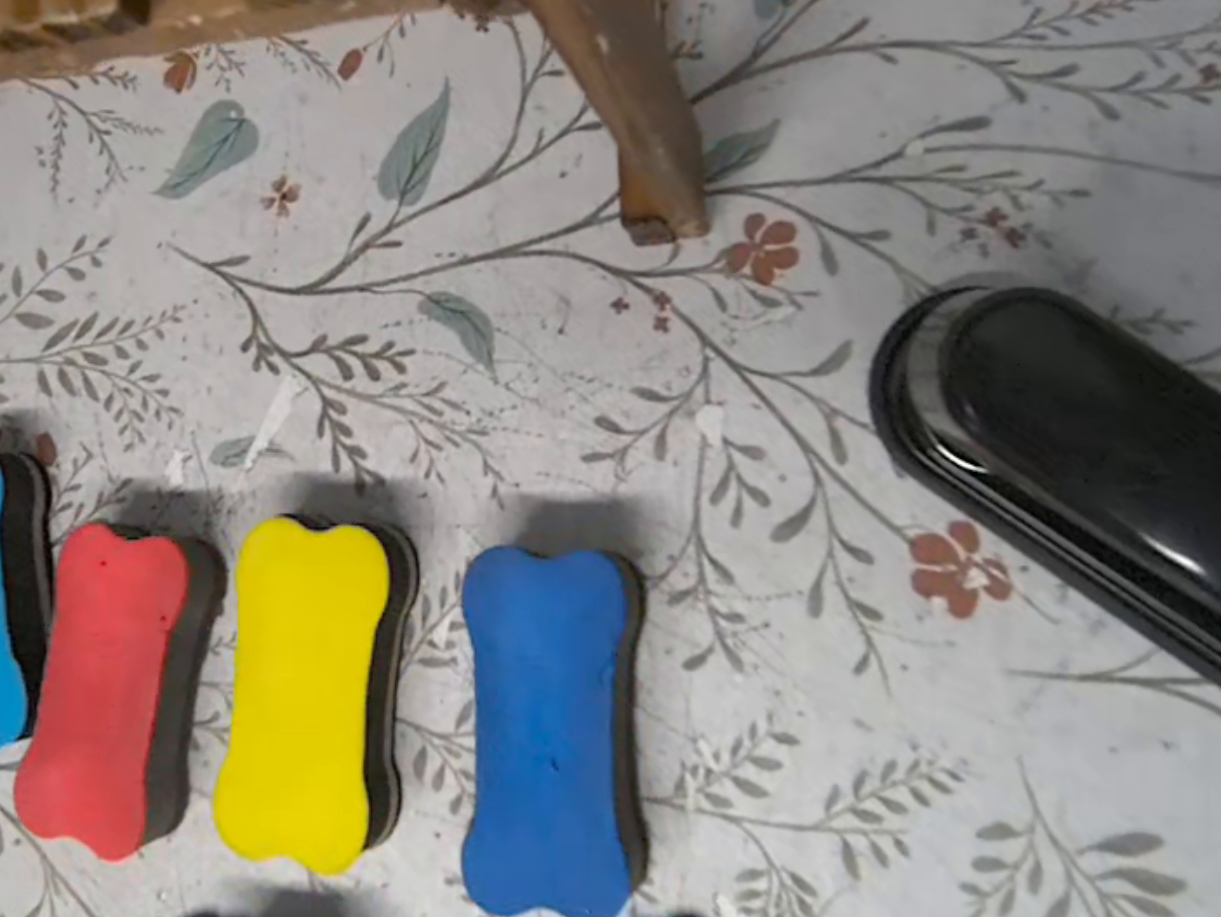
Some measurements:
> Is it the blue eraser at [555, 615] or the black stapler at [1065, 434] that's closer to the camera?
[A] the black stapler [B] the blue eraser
[A] the black stapler
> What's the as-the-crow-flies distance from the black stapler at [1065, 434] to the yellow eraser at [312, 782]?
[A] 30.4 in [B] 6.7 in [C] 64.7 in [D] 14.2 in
[B] 6.7 in
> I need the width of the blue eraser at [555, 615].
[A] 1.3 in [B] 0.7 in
[A] 1.3 in
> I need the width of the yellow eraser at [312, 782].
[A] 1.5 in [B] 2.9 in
[A] 1.5 in
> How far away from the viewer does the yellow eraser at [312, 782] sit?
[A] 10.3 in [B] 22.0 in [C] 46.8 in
[A] 10.3 in
